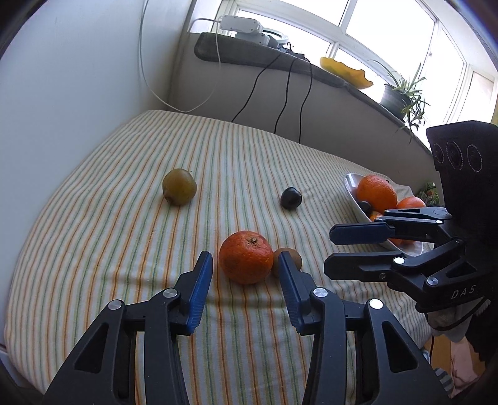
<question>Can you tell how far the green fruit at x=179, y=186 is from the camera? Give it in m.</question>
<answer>0.163m</answer>
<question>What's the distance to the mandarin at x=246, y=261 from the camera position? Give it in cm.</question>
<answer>12.0cm</answer>
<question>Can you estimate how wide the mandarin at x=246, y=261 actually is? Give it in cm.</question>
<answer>3.8cm</answer>
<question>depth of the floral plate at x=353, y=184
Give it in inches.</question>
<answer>10.9in</answer>
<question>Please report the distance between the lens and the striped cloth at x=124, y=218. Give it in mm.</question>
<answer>142mm</answer>
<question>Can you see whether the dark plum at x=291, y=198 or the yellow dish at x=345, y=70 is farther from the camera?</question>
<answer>The yellow dish</answer>
